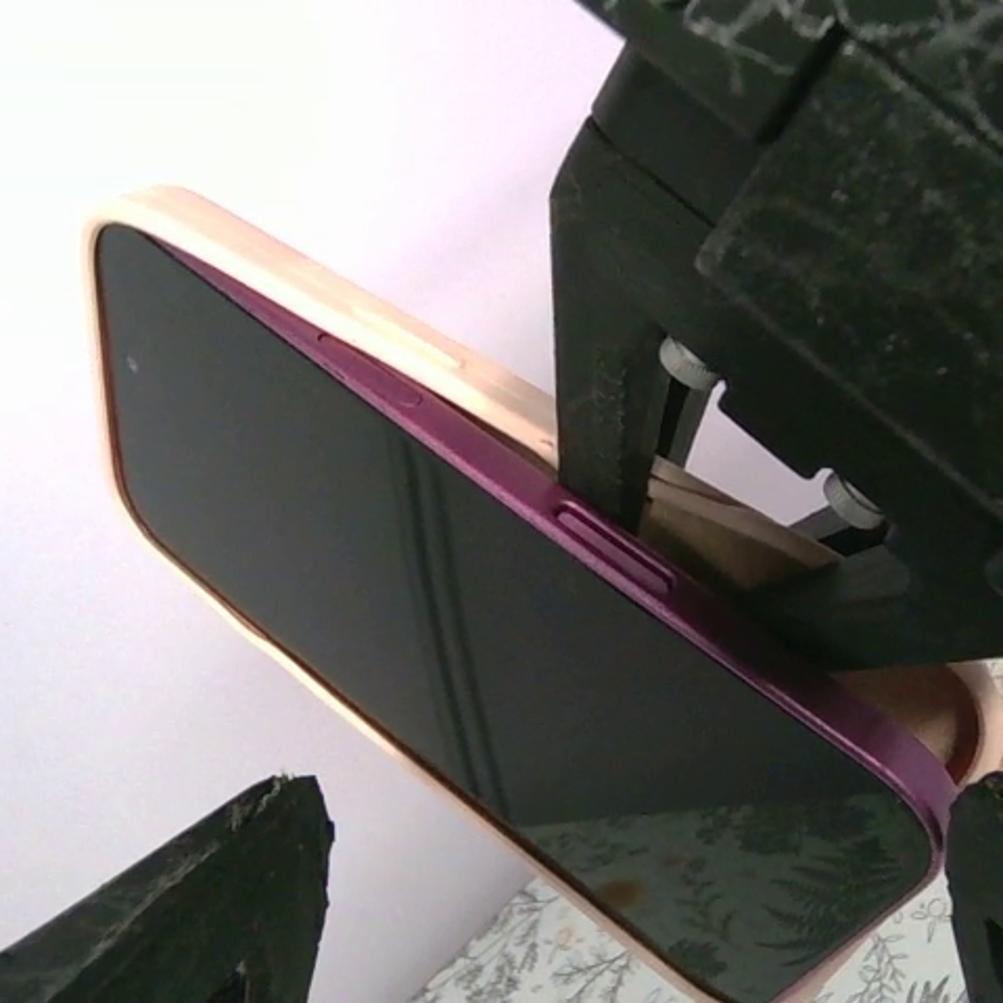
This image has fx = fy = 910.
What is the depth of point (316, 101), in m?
0.37
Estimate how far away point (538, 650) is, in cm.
12.2
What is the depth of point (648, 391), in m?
0.10
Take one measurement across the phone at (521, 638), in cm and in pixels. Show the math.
Actual size ~ 14.7 cm
Edges: (93, 290), (872, 924)
Size in pixels = sqrt((872 - 93)**2 + (924 - 290)**2) = 1004 px
